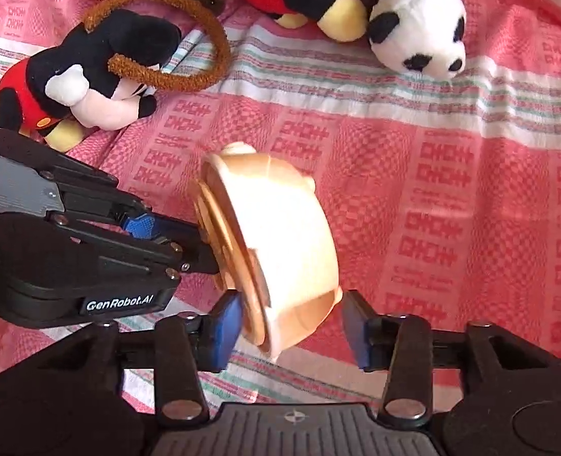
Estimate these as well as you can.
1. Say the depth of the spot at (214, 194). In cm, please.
Somewhere near 16 cm.
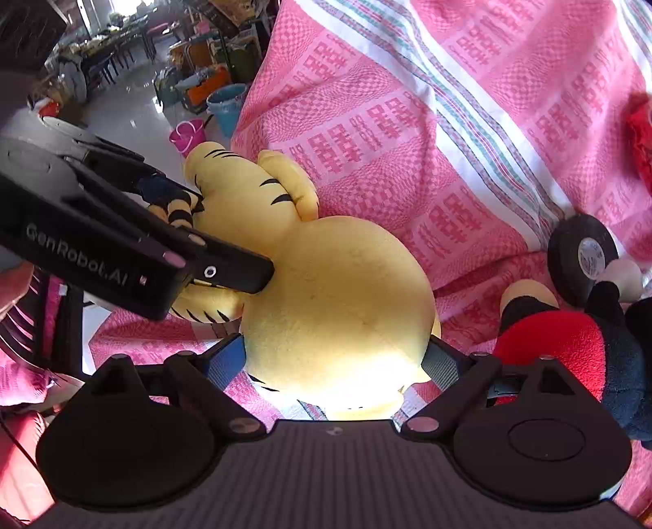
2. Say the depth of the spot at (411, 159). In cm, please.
Somewhere near 22 cm.
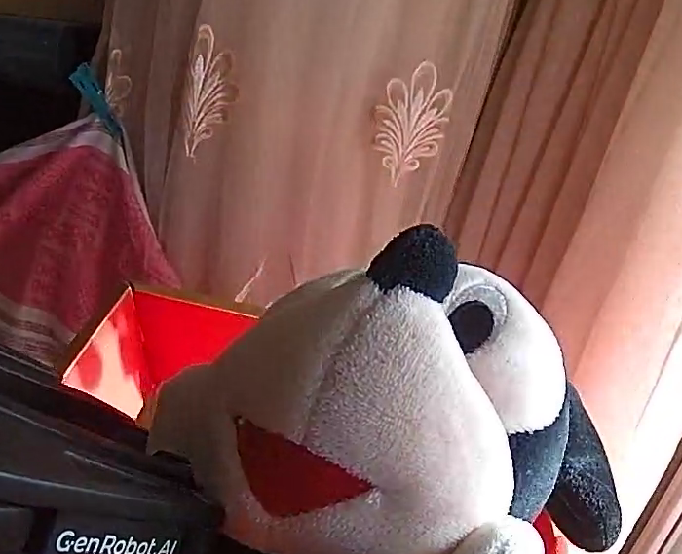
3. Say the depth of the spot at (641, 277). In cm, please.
Somewhere near 54 cm.
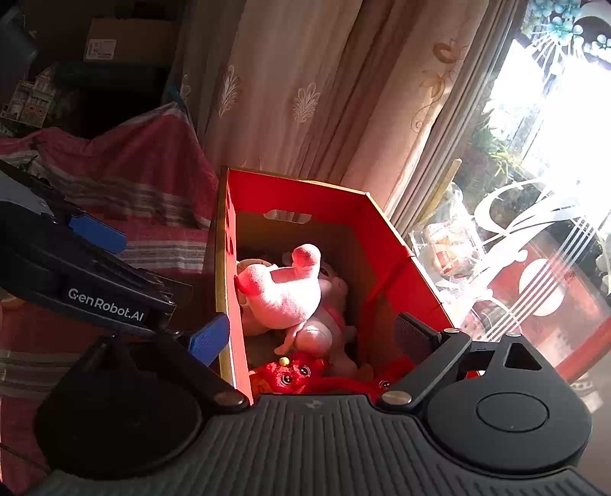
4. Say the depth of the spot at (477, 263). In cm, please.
Somewhere near 63 cm.
